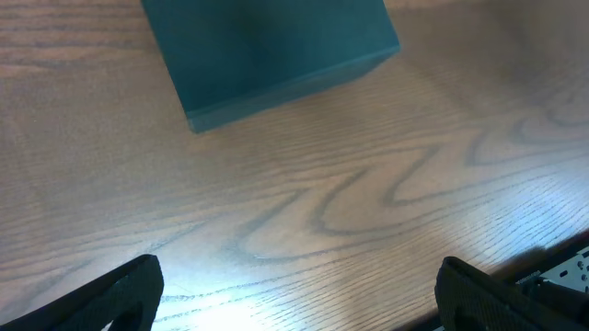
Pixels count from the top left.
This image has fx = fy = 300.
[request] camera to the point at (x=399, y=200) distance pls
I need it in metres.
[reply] Maybe 0.373 metres.
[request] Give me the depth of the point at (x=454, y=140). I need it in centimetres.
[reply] 40.2 centimetres, roughly.
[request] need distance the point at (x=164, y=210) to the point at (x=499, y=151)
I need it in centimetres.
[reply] Looks like 44.4 centimetres.
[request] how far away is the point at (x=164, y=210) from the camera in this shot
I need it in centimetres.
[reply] I'd say 29.8 centimetres.
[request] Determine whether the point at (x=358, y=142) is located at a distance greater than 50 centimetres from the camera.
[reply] no
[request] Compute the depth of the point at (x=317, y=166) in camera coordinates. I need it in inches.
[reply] Maybe 13.6 inches.
